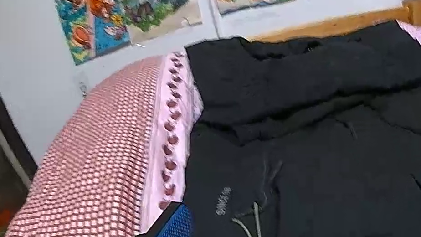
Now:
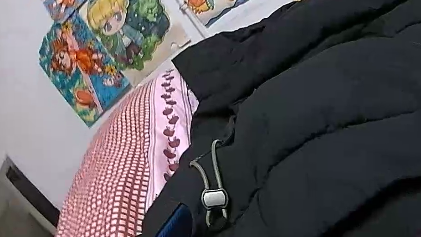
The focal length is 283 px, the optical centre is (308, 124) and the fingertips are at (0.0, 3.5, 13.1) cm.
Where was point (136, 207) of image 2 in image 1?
[134, 198]
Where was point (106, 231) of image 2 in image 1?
[105, 217]
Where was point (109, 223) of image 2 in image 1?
[108, 209]
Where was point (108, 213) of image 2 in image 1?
[108, 199]
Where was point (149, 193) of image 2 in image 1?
[146, 188]
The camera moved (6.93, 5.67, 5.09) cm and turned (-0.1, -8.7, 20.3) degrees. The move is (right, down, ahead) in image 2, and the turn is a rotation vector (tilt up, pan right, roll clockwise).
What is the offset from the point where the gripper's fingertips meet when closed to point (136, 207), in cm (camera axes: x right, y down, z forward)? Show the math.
Match in image 1: (134, 198)
Lens distortion: too large to triangulate
Estimated depth ≈ 26.8 cm
Right of the camera ≈ -19.4 cm
Down from the camera ≈ 9.3 cm
Offset = (right, down, depth) - fingertips = (-19.4, 9.3, 26.8) - (0.0, 3.5, 13.1) = (-19.4, 5.8, 13.7) cm
Between the fingers? no
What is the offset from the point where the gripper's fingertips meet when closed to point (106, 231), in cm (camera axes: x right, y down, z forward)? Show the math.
Match in image 1: (105, 217)
Lens distortion: too large to triangulate
Estimated depth ≈ 22.5 cm
Right of the camera ≈ -21.2 cm
Down from the camera ≈ 11.2 cm
Offset = (right, down, depth) - fingertips = (-21.2, 11.2, 22.5) - (0.0, 3.5, 13.1) = (-21.2, 7.7, 9.4) cm
Between the fingers? no
